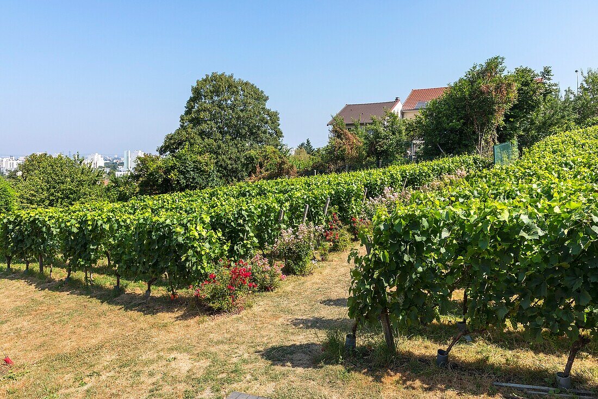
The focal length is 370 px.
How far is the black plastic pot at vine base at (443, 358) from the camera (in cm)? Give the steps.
Edge pixels: (442, 349), (441, 367)
Real size ≈ 20.8 cm
Apparent size = √((442 − 441)² + (367 − 349)²) = 18 px
Distance from the camera = focal length × real size / apparent size = 370 × 20.8 / 18 = 427.6 cm
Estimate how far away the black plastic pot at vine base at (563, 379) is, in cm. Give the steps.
Edge pixels: (562, 372), (562, 389)
Real size ≈ 16.4 cm
Apparent size = 389 − 372 = 17 px
Distance from the camera = focal length × real size / apparent size = 370 × 16.4 / 17 = 356.9 cm
